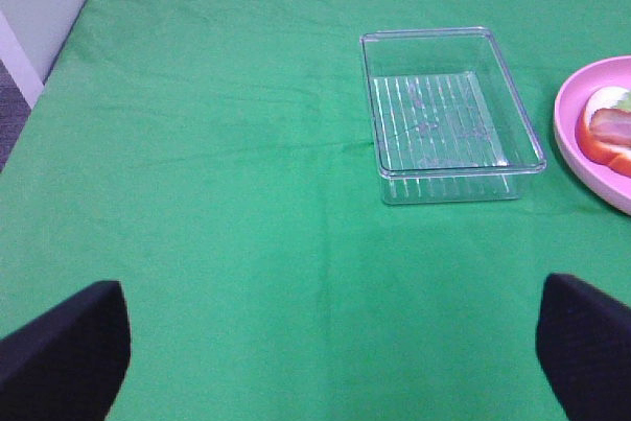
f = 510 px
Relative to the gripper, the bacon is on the right.
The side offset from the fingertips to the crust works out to 23.7 centimeters right.
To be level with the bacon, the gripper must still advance 33.1 centimeters.
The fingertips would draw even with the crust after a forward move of 33.7 centimeters.
